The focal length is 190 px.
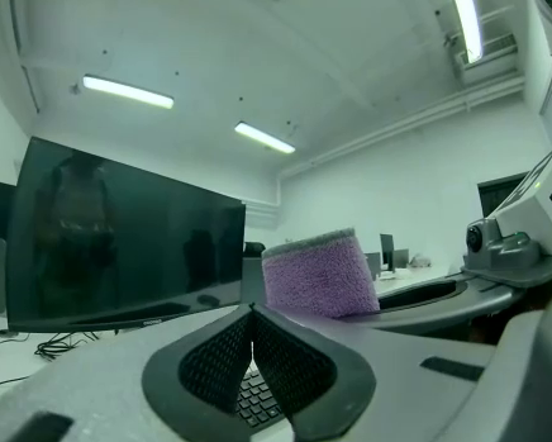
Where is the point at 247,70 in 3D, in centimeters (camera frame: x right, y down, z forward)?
(-33.3, -209.5, 220.0)

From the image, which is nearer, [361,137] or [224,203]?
[224,203]

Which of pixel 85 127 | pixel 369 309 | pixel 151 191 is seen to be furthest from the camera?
pixel 85 127

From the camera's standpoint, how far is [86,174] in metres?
0.257

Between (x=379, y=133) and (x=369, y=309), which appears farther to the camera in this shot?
(x=379, y=133)

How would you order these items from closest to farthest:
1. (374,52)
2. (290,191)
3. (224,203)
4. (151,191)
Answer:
(151,191), (224,203), (374,52), (290,191)

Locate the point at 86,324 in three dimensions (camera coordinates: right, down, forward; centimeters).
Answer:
(-35.6, 21.3, 24.1)

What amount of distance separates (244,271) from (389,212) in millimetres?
2890

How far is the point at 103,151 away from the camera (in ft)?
7.702

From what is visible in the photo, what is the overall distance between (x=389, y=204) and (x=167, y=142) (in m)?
4.052

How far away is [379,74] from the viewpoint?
2.242 metres

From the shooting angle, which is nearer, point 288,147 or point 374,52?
point 374,52

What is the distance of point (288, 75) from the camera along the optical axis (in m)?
2.342

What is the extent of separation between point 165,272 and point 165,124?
3684 millimetres

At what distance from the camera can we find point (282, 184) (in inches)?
178.88

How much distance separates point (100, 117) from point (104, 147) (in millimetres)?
634

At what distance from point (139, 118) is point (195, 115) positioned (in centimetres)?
108.1

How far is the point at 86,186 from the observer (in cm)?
25.9

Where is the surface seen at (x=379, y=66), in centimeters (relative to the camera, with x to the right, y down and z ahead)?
(153.4, -211.9, 212.0)

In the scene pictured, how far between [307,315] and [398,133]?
12.008 ft

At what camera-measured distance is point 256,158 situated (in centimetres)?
435.5

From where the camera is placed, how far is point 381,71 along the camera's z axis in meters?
2.196

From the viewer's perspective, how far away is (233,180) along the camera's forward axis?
396.1 cm
